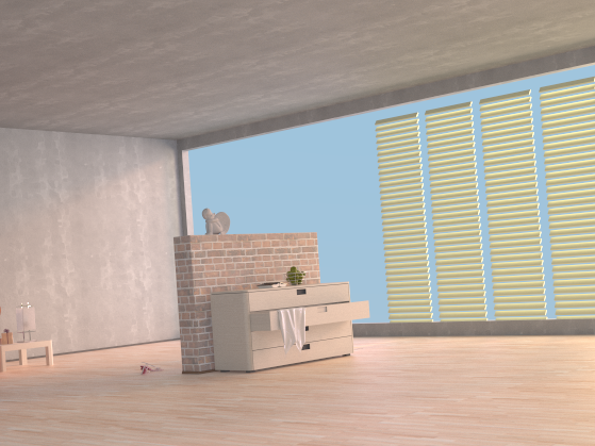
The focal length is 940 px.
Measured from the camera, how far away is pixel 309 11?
6441 millimetres

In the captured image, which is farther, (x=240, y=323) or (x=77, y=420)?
(x=240, y=323)

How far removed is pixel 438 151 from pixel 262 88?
180 cm

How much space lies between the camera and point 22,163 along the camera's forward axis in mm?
10401

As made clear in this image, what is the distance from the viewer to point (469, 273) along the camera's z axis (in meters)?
8.93

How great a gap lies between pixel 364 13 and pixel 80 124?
4.70m

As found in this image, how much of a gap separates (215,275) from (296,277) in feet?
2.20

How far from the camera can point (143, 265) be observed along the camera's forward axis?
37.4ft

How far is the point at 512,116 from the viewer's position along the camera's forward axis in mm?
8590

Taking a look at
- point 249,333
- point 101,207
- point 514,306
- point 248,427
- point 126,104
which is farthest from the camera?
point 101,207

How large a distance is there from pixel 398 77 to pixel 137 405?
4.45 m

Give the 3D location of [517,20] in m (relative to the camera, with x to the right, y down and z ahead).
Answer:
(1.64, -1.50, 6.99)

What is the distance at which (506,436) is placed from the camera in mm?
3688

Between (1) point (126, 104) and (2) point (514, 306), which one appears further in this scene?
(1) point (126, 104)

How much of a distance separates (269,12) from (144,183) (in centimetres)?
545

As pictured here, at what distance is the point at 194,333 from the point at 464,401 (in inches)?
118

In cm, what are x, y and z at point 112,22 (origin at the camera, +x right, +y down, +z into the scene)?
(-123, -134, 647)

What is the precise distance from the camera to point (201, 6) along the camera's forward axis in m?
6.21

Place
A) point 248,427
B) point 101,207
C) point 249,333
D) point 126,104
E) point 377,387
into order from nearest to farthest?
point 248,427 → point 377,387 → point 249,333 → point 126,104 → point 101,207

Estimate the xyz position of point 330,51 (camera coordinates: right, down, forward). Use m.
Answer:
(0.27, -1.38, 7.65)

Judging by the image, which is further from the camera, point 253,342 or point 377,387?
point 253,342

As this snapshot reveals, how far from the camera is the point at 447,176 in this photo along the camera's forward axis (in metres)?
9.09

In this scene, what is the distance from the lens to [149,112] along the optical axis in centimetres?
988
